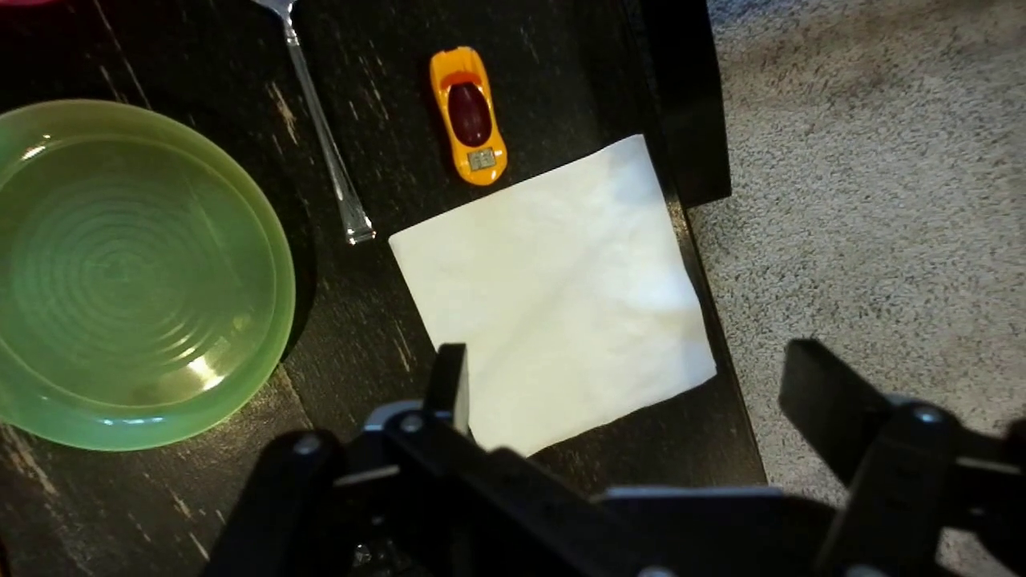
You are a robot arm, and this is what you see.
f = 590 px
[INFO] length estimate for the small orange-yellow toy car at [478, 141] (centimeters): 7.3
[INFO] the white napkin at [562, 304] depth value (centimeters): 36.5
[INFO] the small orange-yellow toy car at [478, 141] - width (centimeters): 2.7
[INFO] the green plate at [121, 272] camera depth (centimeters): 32.7
